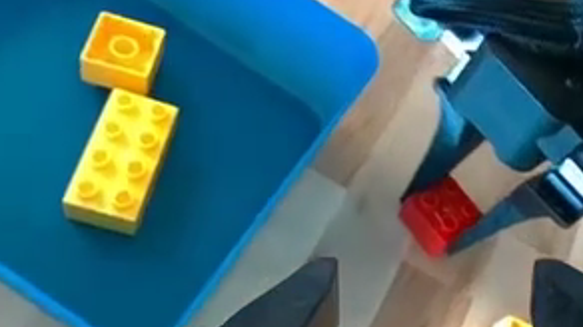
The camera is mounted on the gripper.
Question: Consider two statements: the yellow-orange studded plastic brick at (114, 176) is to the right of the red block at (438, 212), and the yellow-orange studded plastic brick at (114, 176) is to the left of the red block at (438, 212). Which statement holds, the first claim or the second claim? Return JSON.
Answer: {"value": "the second claim"}

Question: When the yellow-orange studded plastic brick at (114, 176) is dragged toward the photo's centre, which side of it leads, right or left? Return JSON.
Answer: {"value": "right"}

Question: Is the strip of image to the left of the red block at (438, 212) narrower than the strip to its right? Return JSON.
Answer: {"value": "no"}

